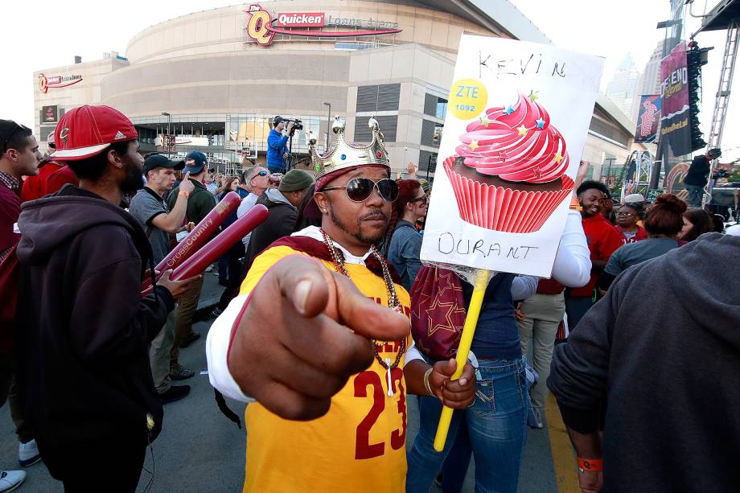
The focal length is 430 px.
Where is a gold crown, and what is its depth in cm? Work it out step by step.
Pixel: (349, 150)
Edges: (311, 158), (384, 144)
Size in pixels = sqrt((384 - 311)^2 + (158 - 144)^2) = 74 px
Actual size: about 18.2 cm
Depth = focal length * actual size / size in pixels = 430 * 18.2 / 74 = 105.8 cm
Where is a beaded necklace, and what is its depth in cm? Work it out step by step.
Pixel: (391, 302)
Edges: (322, 228), (392, 396)
Size in pixels = sqrt((392 - 322)^2 + (396 - 228)^2) = 182 px
Actual size: about 41.8 cm
Depth = focal length * actual size / size in pixels = 430 * 41.8 / 182 = 98.8 cm
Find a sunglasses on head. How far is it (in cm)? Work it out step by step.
Pixel: (367, 189)
Edges: (321, 189), (397, 189)
Size in pixels = 397 - 321 = 76 px
Actual size: about 18.1 cm
Depth = focal length * actual size / size in pixels = 430 * 18.1 / 76 = 102.4 cm
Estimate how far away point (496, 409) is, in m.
1.119
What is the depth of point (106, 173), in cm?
107.1
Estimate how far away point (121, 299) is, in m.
0.908
